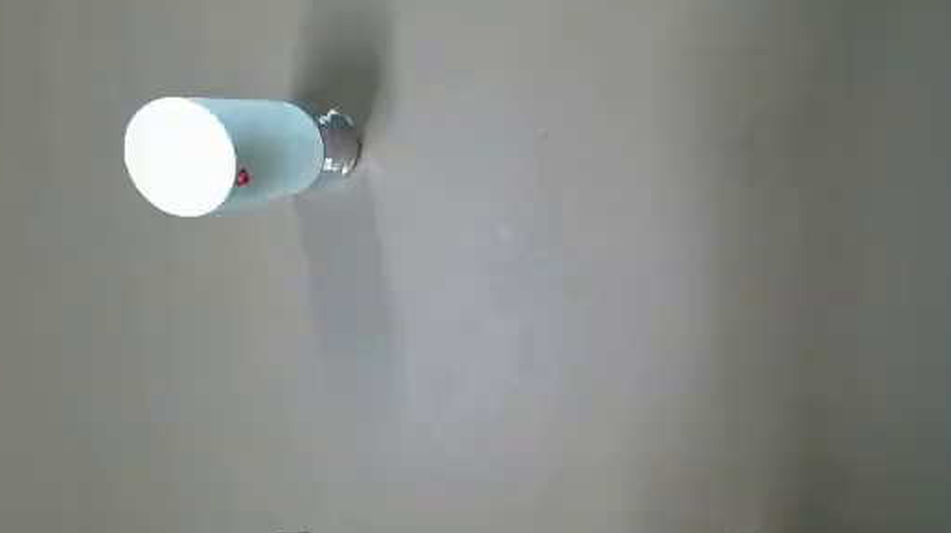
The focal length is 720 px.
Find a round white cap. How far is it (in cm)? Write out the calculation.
Pixel: (181, 153)
Edge pixels: (181, 98), (181, 215)
Apparent span = 215 - 98 = 117 px
Real span ≈ 5.8 cm
Distance from the camera = focal length · real span / apparent span = 720 · 5.8 / 117 = 35.7 cm
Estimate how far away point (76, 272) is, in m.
0.560
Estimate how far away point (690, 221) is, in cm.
52.0
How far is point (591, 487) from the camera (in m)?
0.581
